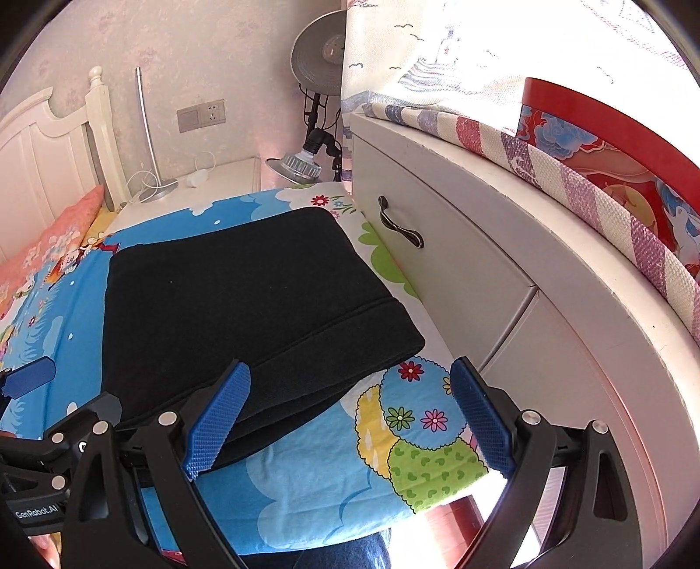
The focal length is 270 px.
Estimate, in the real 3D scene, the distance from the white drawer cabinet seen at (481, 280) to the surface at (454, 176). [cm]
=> 9.3
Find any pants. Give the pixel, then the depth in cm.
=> (245, 307), 22.1 centimetres
